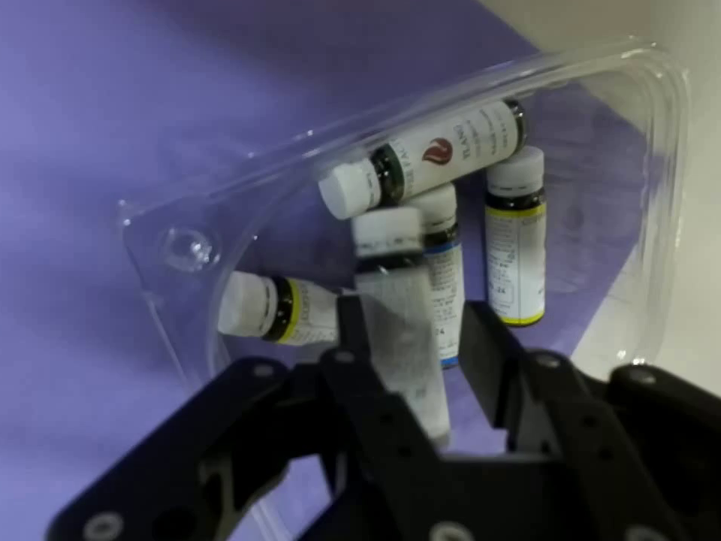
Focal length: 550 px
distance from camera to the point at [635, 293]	33.8 cm.
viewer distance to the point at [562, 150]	26.0 cm.
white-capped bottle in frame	YES.
